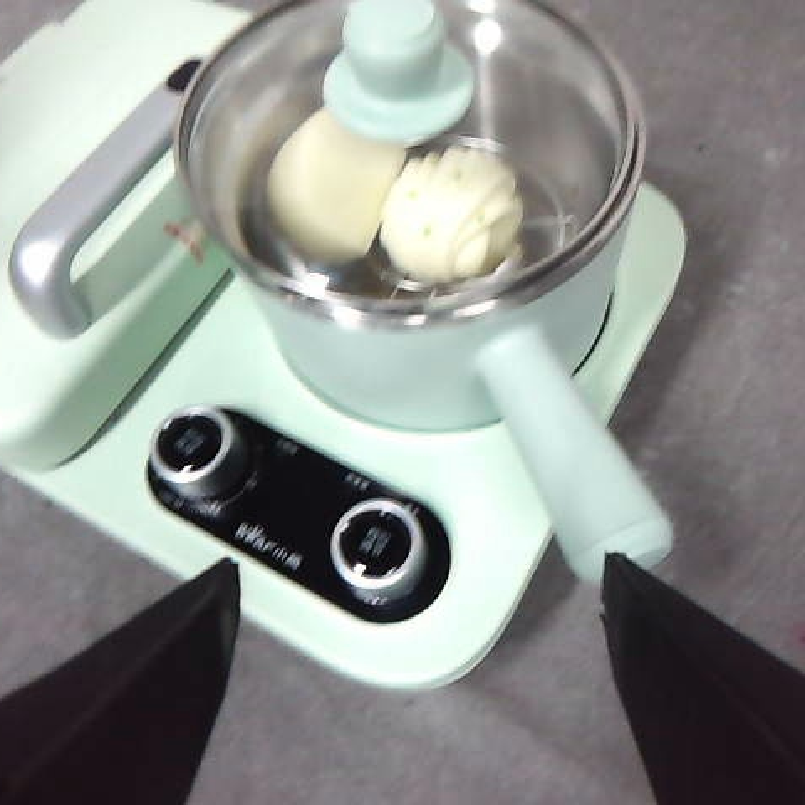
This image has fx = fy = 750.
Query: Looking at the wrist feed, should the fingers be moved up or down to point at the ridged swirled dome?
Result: up
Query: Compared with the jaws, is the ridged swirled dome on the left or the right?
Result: right
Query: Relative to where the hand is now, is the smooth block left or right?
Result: left
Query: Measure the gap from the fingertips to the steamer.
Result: approx. 137 millimeters
